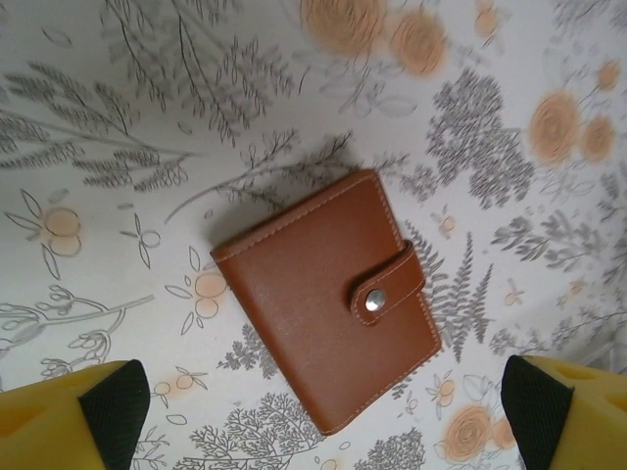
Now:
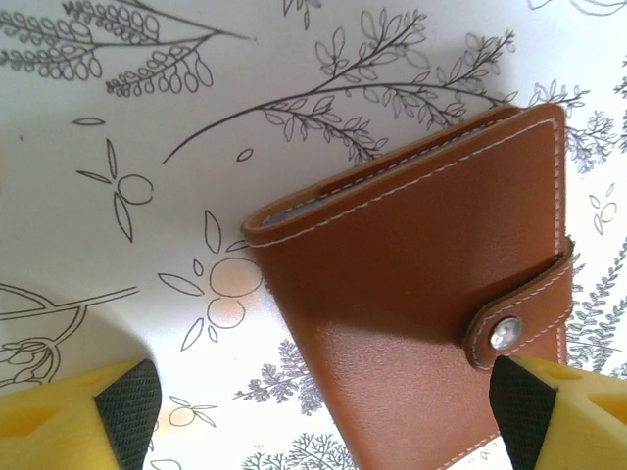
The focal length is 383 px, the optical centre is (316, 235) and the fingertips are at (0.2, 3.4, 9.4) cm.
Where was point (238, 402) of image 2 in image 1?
[220, 370]
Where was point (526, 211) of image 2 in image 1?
[371, 227]
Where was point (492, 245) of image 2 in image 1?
[355, 248]
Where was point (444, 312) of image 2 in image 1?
[333, 290]
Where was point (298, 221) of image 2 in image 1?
[238, 244]
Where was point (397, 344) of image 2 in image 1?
[309, 314]
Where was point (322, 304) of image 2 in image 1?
[259, 290]
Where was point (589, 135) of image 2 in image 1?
[418, 178]
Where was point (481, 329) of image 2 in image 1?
[357, 298]
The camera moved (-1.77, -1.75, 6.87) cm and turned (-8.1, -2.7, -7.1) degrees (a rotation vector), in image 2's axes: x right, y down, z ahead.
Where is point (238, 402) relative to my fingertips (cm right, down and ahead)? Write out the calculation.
Same point in image 1: (220, 370)
Lens distortion: small
With the camera's turn undone = (220, 370) rotated by (8.1, 2.7, 7.1) degrees = (230, 300)
Disparity in y = 300 − 402 = -102 px
Pixels from centre = 300 − 235 = 65 px
Depth = (focal length × move down − pixels from centre × move ahead) ÷ disparity = (383 × (-1.75) − 65 × 6.87) ÷ (-102) = (-670.25 − 446.55) ÷ (-102) = -1116.8 ÷ (-102) = 10.9 cm
Right of the camera = (x − centre x) × depth ÷ focal length = (238 − 316) × 10.9 ÷ 383 = -2.2 cm
Down from the camera = (y − centre y) × depth ÷ focal length = (402 − 235) × 10.9 ÷ 383 = 4.8 cm
From the fingertips = (right, down, depth) − fingertips = (-2.2, 4.8, 10.9) − (0.2, 3.4, 9.4) = (-2.4, 1.4, 1.5) cm
Between the fingers? no
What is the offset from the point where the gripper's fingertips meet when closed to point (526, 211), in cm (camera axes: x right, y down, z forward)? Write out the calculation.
Same point in image 1: (371, 227)
Lens distortion: small
With the camera's turn undone = (371, 227) rotated by (8.1, 2.7, 7.1) degrees = (394, 180)
Disparity in x = 394 − 526 = -132 px
Pixels from centre = 394 − 316 = 78 px
Depth = (focal length × move right − pixels from centre × move ahead) ÷ disparity = (383 × (-1.77) − 78 × 6.87) ÷ (-132) = (-677.91 − 535.86) ÷ (-132) = -1213.77 ÷ (-132) = 9.2 cm
Right of the camera = (x − centre x) × depth ÷ focal length = (526 − 316) × 9.2 ÷ 383 = 5.0 cm
Down from the camera = (y − centre y) × depth ÷ focal length = (211 − 235) × 9.2 ÷ 383 = -0.6 cm
From the fingertips = (right, down, depth) − fingertips = (5.0, -0.6, 9.2) − (0.2, 3.4, 9.4) = (4.8, -4.0, -0.2) cm
Between the fingers? no
